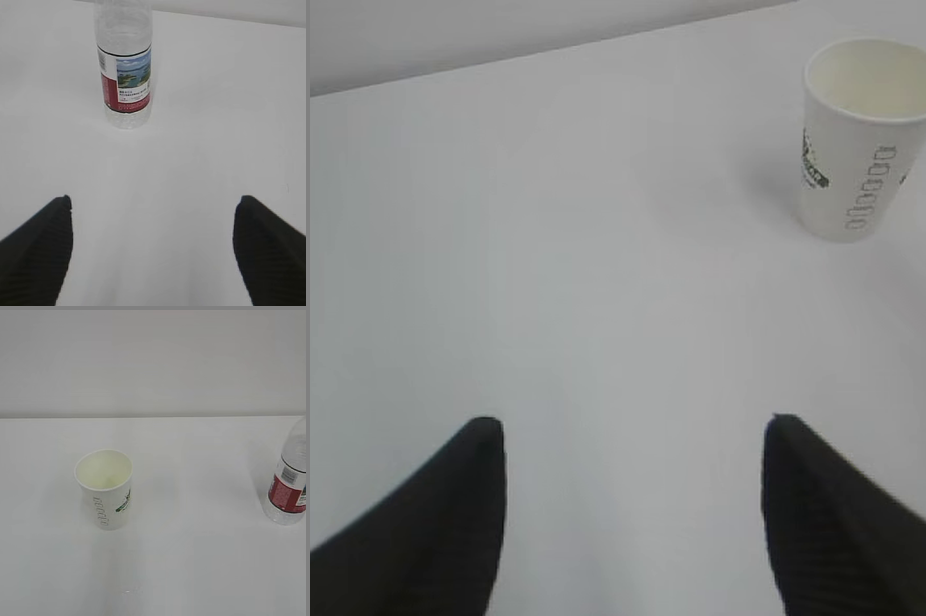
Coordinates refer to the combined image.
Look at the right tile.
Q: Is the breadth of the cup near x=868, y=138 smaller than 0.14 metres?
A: Yes.
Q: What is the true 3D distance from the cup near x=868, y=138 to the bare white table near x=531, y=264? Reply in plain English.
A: The direct distance between the cup near x=868, y=138 and the bare white table near x=531, y=264 works out to 0.238 metres.
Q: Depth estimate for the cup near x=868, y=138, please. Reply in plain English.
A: From the lens, the cup near x=868, y=138 is about 0.378 metres away.
